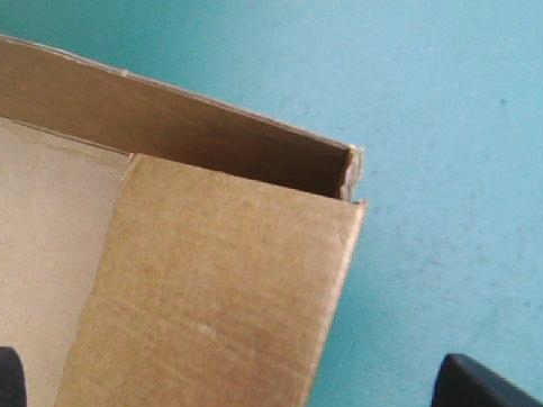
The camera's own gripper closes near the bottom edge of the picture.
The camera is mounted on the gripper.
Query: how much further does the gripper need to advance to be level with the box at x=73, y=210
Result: about 15.6 cm
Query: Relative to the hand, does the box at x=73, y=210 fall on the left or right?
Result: left
